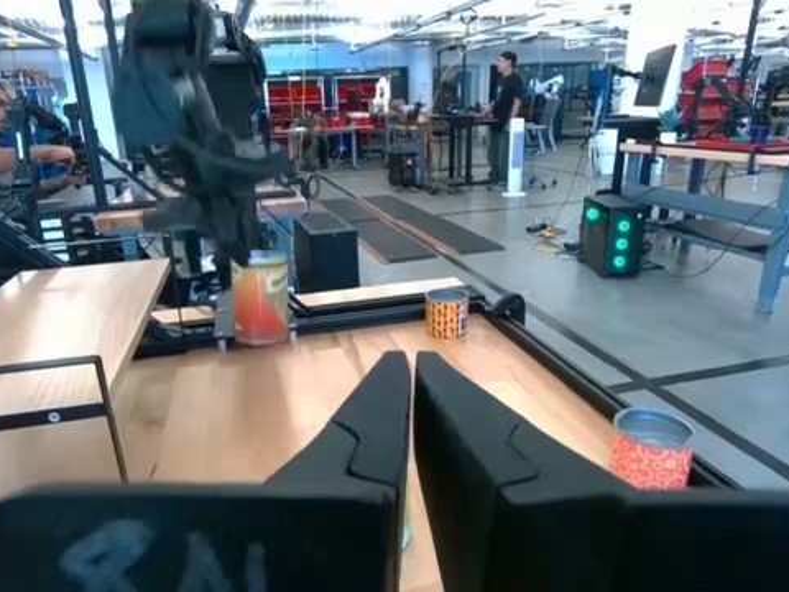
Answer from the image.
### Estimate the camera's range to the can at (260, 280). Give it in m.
About 0.76 m from the camera.

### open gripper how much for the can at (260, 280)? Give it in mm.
79 mm, roughly.

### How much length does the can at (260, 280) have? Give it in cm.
About 14 cm.

